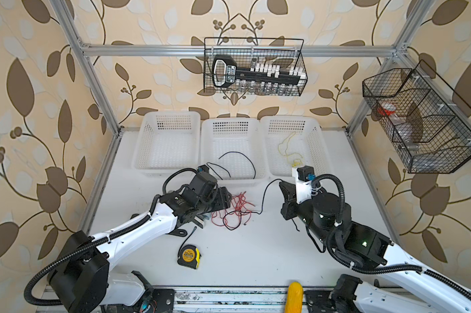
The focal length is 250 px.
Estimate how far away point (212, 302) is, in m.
0.762
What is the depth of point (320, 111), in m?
1.177
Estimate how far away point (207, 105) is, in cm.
114.9
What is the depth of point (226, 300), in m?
0.764
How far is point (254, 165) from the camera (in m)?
1.077
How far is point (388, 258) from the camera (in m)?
0.474
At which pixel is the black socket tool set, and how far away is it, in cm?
(225, 72), 85.6 cm
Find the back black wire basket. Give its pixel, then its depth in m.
(232, 66), 0.834 m
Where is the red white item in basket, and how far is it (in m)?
(387, 109), 0.821 m
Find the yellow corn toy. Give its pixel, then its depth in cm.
(294, 296), 73.4 cm
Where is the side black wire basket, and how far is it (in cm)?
(415, 109), 81.2 cm
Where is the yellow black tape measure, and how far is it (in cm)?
(189, 256), 81.3 cm
